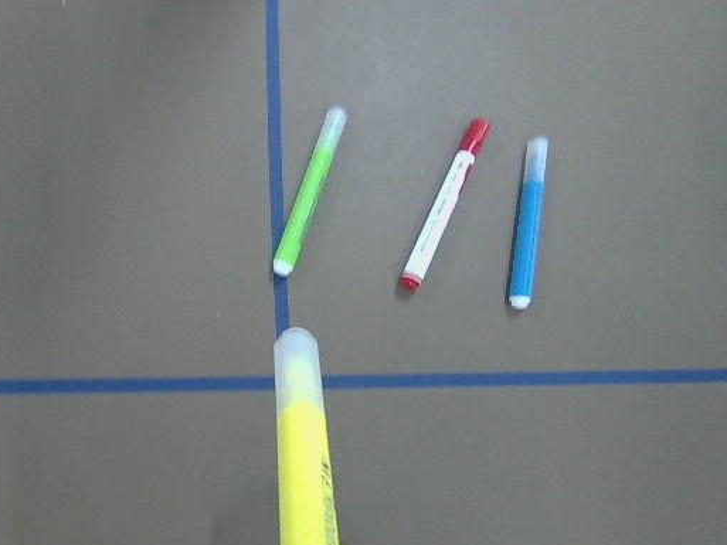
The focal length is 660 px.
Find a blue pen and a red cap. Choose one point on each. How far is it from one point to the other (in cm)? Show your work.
Blue pen: pixel (536, 152), depth ≈ 51.2 cm
Red cap: pixel (476, 133), depth ≈ 50.8 cm
Offset across the image ≈ 4.9 cm
Depth offset = 51.2 − 50.8 = 0.4 cm
Straight-line distance = √(offset across the image² + depth offset²) = √(4.9² + 0.4²) = 4.9 cm
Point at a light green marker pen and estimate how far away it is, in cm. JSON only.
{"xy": [322, 156], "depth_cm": 49.7}
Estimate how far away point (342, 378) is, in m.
0.48
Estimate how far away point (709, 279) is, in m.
0.52
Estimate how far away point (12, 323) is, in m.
0.47
